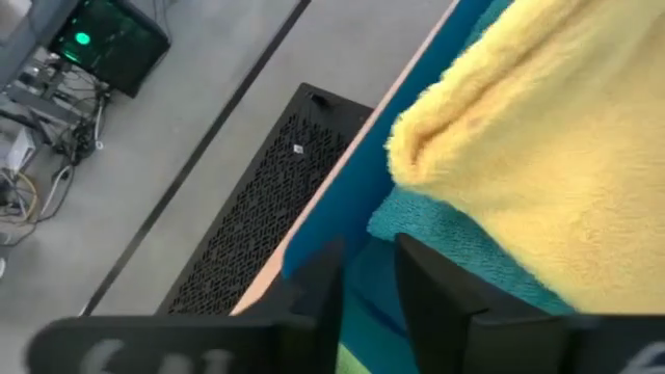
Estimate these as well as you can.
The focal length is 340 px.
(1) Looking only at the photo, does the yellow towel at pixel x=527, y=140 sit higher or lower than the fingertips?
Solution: In the photo, the yellow towel at pixel x=527, y=140 appears higher than the fingertips.
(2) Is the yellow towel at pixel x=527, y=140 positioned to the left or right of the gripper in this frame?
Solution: From what I can see, right.
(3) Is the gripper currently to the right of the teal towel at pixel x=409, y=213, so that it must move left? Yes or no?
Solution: No.
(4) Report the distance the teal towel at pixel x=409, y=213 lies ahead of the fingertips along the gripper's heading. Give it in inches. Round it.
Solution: 3 inches ahead.
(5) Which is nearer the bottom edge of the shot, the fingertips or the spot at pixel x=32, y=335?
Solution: The spot at pixel x=32, y=335 is nearer the bottom of the shot than the fingertips.
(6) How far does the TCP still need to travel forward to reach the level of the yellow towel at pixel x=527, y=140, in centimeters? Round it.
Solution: 3 centimeters or so.
